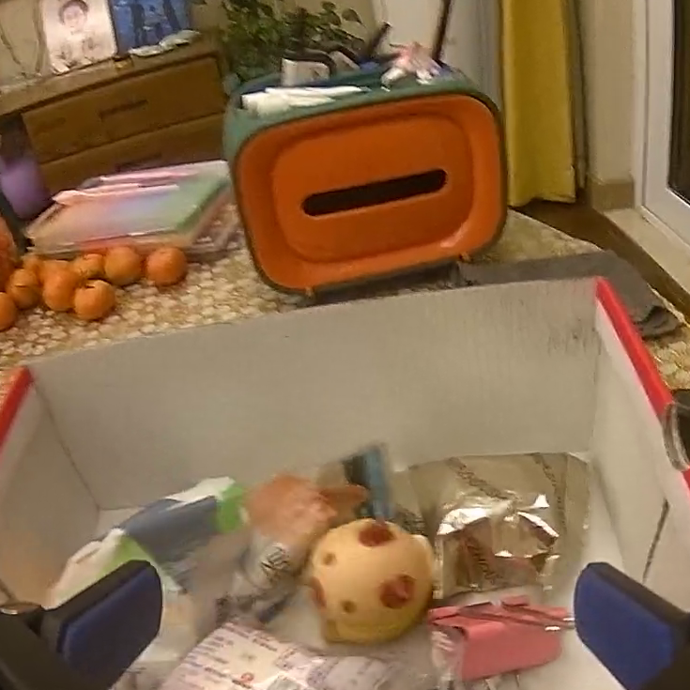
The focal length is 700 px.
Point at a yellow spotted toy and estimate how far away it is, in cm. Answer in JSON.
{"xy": [374, 580], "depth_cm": 25.6}
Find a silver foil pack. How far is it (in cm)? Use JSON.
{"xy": [496, 527], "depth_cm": 29.1}
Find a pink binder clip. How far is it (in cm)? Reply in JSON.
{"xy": [505, 639], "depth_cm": 26.2}
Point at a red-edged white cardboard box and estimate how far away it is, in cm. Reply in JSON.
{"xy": [313, 376], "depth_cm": 33.0}
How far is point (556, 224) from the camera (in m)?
1.57
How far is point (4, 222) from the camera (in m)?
0.59
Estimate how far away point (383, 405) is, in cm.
34.2
